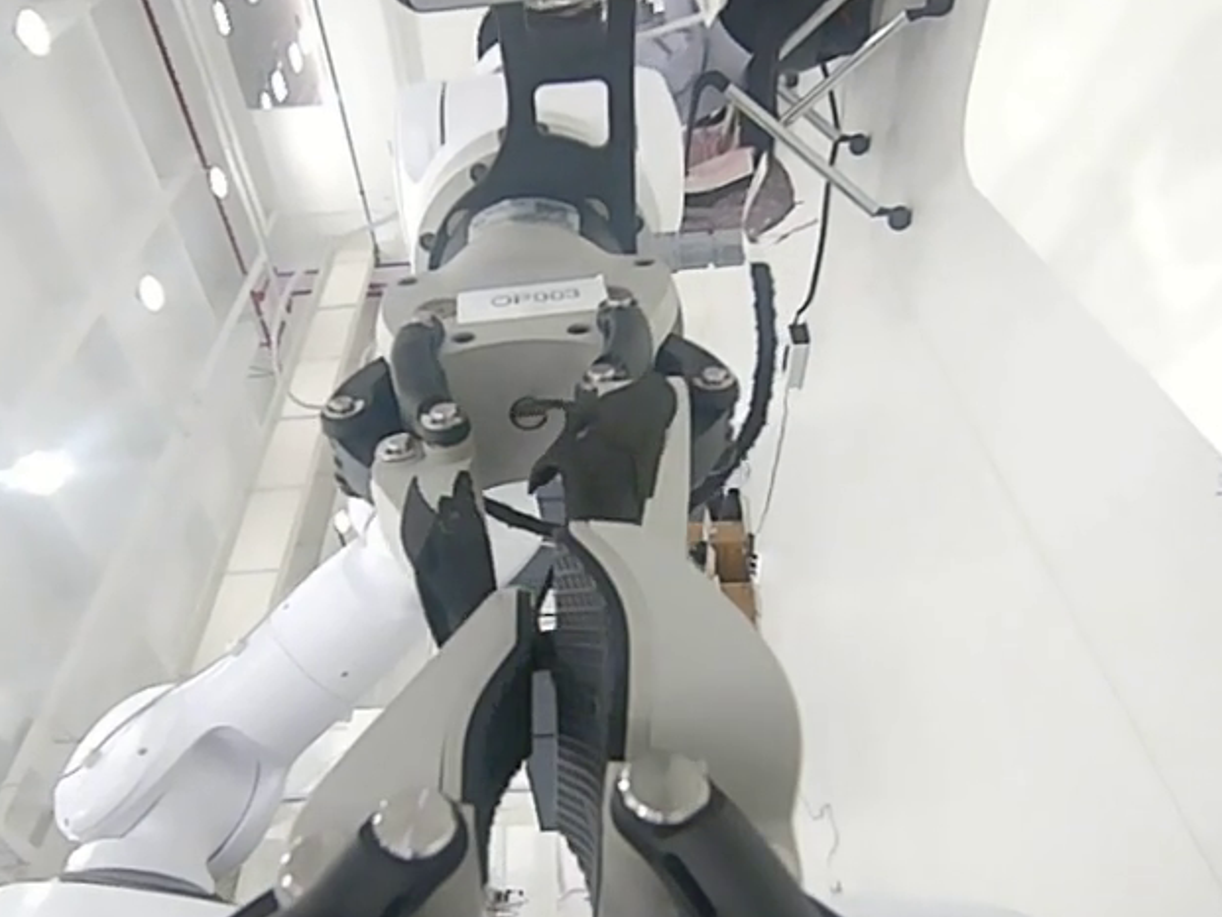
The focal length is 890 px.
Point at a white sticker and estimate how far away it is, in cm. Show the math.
Location: (522, 300)
Edges: (458, 309), (604, 292)
Span in pixels = sqrt((604 - 458)^2 + (309 - 292)^2) = 147 px
Real span ≈ 3.4 cm
Distance from the camera = focal length * real span / span in pixels = 890 * 3.4 / 147 = 20.6 cm
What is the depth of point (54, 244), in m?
5.038
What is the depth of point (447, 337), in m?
0.194
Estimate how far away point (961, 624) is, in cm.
224.0
